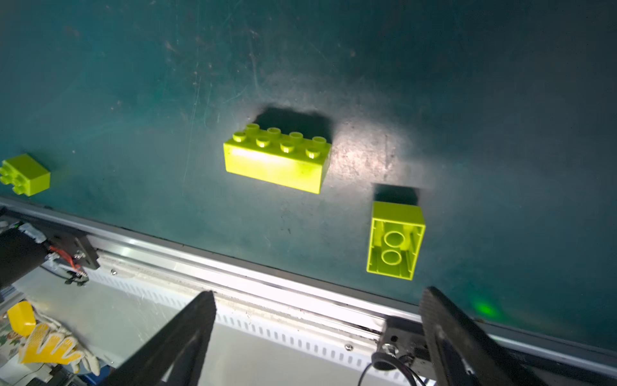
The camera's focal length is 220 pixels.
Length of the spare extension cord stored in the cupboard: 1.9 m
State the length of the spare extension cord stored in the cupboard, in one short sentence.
The spare extension cord is 1.9 m long.

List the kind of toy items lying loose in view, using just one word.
Bricks

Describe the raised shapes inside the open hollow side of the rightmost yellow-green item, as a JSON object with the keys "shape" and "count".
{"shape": "ring", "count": 2}

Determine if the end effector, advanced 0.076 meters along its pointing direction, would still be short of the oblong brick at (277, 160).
Nope

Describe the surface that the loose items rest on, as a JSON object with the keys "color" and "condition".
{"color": "dark teal", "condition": "scratched"}

